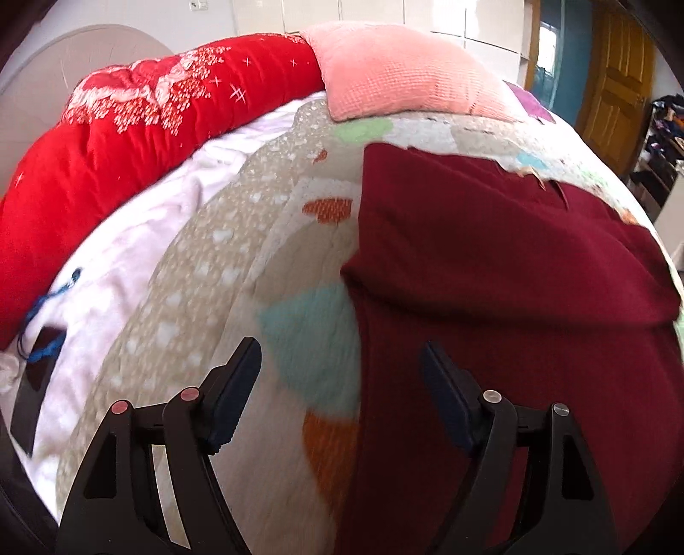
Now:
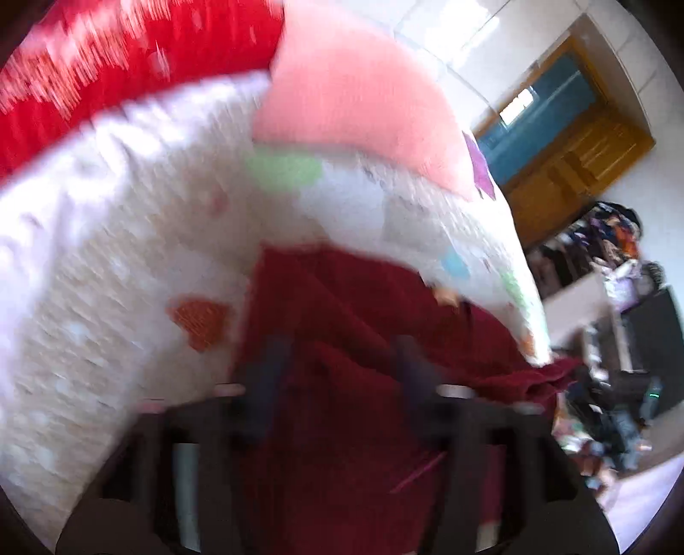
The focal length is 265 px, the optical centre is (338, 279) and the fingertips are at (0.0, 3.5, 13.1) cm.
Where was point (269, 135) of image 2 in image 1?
[342, 114]
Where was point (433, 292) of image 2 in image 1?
[516, 173]
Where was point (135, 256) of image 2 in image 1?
[266, 189]
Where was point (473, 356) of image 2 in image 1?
[575, 214]
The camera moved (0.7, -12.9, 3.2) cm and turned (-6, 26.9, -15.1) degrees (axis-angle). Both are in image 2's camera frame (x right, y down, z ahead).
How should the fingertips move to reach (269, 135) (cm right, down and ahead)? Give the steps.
Same point in image 1: (342, 114)
Lens distortion: too large to triangulate
Estimated depth: about 26.5 cm
Right of the camera: about -7.9 cm
Down from the camera: about -16.6 cm
Offset = (right, down, depth) - fingertips = (-7.9, -16.6, 26.5) - (0.0, 3.5, 13.1) = (-7.9, -20.1, 13.4) cm
Between the fingers? no
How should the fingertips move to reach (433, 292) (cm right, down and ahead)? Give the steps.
Same point in image 1: (516, 173)
Lens distortion: too large to triangulate
Estimated depth: about 28.5 cm
Right of the camera: about 10.7 cm
Down from the camera: about 1.4 cm
Offset = (right, down, depth) - fingertips = (10.7, 1.4, 28.5) - (0.0, 3.5, 13.1) = (10.7, -2.1, 15.4) cm
Between the fingers? no
